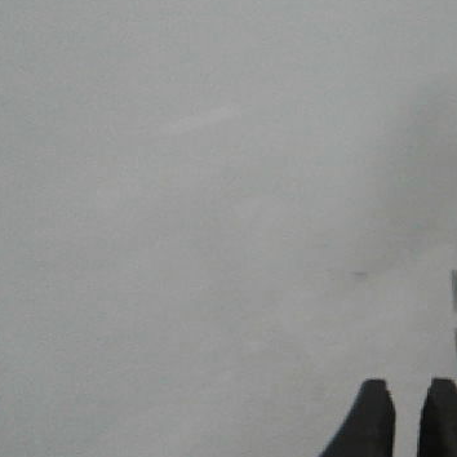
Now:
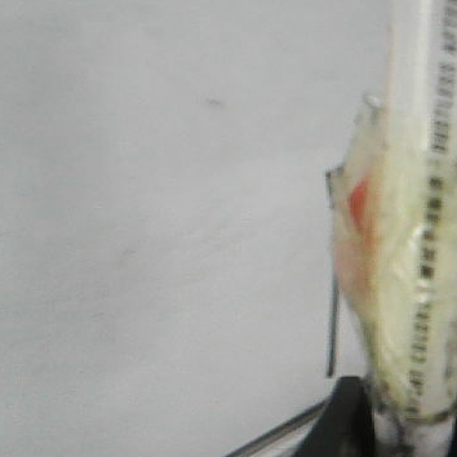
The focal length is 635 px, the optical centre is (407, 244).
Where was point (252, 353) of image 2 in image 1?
hidden
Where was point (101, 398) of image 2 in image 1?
out of view
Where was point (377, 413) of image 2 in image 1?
on the gripper
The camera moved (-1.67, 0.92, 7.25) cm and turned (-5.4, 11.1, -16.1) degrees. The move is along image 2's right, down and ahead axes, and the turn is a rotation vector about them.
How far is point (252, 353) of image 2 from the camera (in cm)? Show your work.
Match in image 1: hidden, so can't triangulate
Depth ≈ 21.3 cm
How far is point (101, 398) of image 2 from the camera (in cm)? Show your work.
Match in image 1: out of view, so can't triangulate
Depth ≈ 17.6 cm
